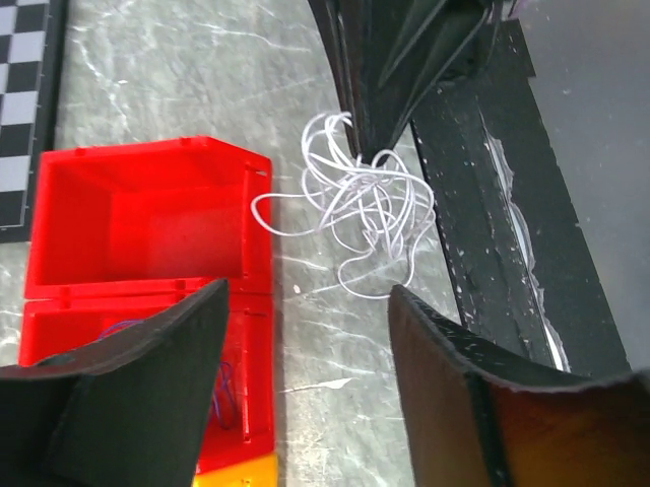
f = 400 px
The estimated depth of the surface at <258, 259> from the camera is 325 millimeters.
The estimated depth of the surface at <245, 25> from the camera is 419 millimeters.
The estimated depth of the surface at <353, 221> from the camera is 365 millimeters.
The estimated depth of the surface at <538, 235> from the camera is 343 millimeters.
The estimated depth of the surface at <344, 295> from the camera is 352 millimeters.
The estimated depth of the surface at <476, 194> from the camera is 358 millimeters.
